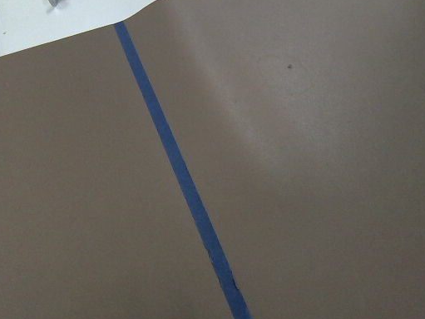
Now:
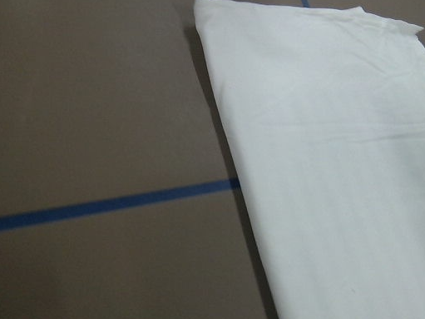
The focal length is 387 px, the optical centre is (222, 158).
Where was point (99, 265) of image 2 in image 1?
out of view
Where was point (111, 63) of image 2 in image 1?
[400, 198]
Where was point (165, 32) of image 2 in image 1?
out of view
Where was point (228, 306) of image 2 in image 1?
out of view
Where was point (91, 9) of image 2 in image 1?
[346, 134]
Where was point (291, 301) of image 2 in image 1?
out of view
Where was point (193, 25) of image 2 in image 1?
out of view
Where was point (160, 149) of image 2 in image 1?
out of view
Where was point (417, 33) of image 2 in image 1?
out of view
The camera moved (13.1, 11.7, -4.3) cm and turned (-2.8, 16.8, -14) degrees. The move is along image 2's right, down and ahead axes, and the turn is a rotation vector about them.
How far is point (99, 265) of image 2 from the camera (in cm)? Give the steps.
Same point in image 1: out of view, so can't triangulate
Depth by eye: about 26.6 cm
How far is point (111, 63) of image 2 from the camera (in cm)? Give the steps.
Same point in image 1: (400, 198)
Lens distortion: small
Corrected for the turn = (400, 198) rotated by (2.8, -16.8, 14) degrees = (265, 202)
Disparity in x = 265 - 111 = 154 px
Pixels from centre = 265 - 222 = 43 px
Depth = (focal length * move right - pixels from centre * move ahead) / disparity = (387 * 13.1 - 43 * (-4.3)) / 154 = (5069.7 - (-184.9)) / 154 = 5254.6 / 154 = 34.1 cm
